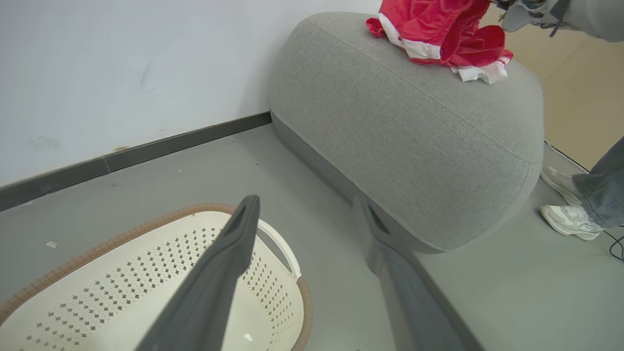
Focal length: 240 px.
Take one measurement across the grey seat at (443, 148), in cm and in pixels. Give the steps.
True span ~ 54.0 cm
Edge pixels: (270, 92), (537, 179)
Apparent span = sqrt((537 - 270)**2 + (179 - 92)**2) = 281 px
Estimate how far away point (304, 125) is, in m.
0.538
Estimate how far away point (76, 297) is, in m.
0.253
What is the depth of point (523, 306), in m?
0.579
